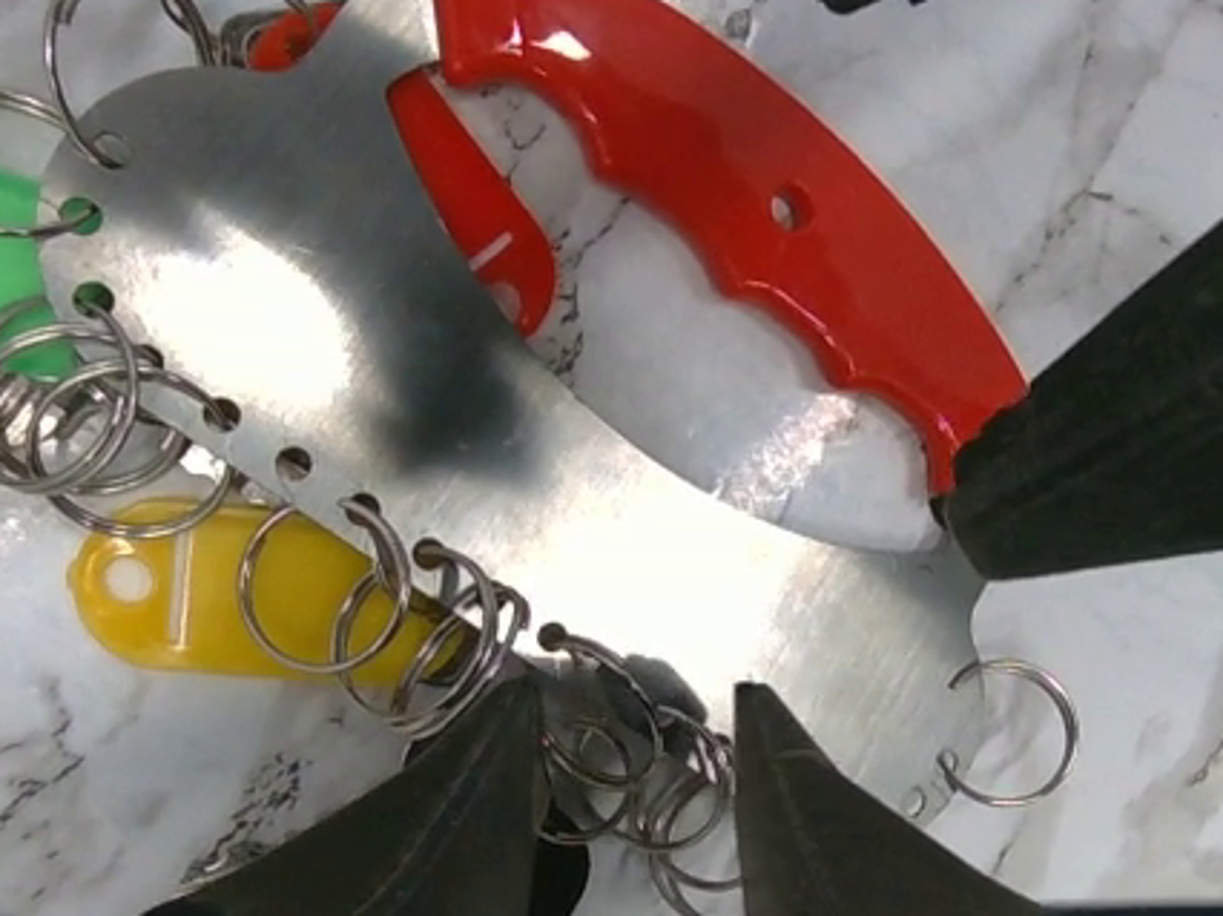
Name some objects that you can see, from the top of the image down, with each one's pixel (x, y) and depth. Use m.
1. red key tag: [503, 245]; 0.153 m
2. metal key ring: [389, 569]; 0.144 m
3. yellow key tag: [173, 604]; 0.143 m
4. metal key ring: [495, 613]; 0.151 m
5. metal key ring: [552, 638]; 0.155 m
6. metal key ring: [653, 834]; 0.170 m

